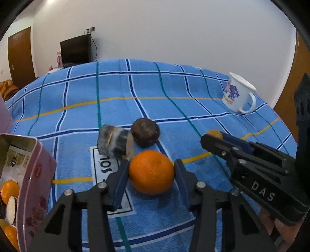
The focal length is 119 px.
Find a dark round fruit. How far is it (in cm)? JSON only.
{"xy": [145, 132], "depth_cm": 15.3}
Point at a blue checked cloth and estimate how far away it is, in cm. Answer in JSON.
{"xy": [116, 108], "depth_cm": 21.1}
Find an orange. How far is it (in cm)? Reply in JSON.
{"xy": [151, 172], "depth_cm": 9.6}
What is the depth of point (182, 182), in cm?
8.3
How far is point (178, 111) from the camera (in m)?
0.23
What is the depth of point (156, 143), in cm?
16.6
